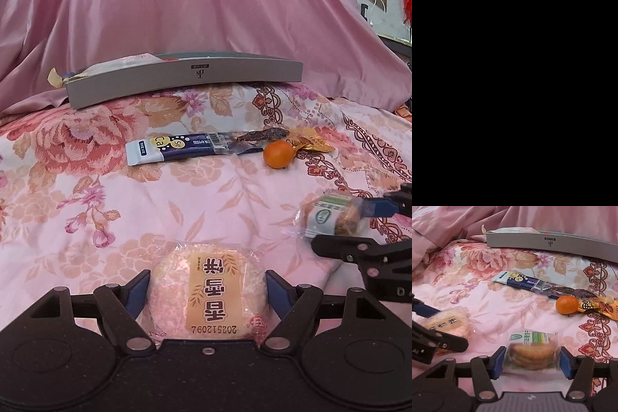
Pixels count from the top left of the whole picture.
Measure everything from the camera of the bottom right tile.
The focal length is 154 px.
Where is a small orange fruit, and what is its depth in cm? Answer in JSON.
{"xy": [567, 304], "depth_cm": 23.2}
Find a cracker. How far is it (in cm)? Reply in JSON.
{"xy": [448, 324], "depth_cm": 17.6}
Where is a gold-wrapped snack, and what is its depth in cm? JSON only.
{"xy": [604, 307], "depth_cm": 24.2}
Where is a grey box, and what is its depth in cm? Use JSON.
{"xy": [557, 246], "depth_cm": 28.9}
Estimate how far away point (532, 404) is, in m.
0.051
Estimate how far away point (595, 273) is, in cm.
28.2
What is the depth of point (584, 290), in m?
0.261
